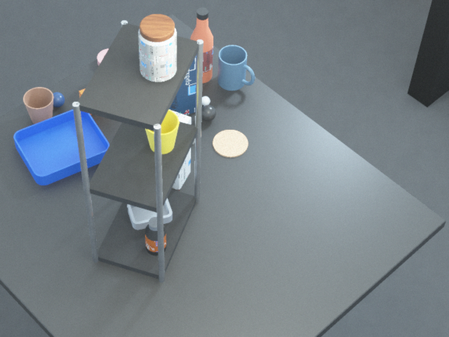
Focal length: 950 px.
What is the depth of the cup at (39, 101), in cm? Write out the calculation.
Physical span ≈ 8.9 cm
Edge pixels: (34, 87), (46, 119)
Span in the image = sqrt((46 - 34)^2 + (119 - 87)^2) = 34 px
Distance = focal length * physical span / span in the image = 950 * 8.9 / 34 = 248.7 cm
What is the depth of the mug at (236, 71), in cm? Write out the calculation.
Physical span ≈ 11.8 cm
Edge pixels: (236, 45), (236, 90)
Span in the image = 90 - 45 = 45 px
Distance = focal length * physical span / span in the image = 950 * 11.8 / 45 = 249.1 cm
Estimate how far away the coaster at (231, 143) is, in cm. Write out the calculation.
Physical span ≈ 9.0 cm
Edge pixels: (212, 143), (248, 143)
Span in the image = 248 - 212 = 36 px
Distance = focal length * physical span / span in the image = 950 * 9.0 / 36 = 237.5 cm
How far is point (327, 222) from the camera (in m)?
2.301
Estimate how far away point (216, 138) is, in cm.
245.3
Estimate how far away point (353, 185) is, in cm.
237.6
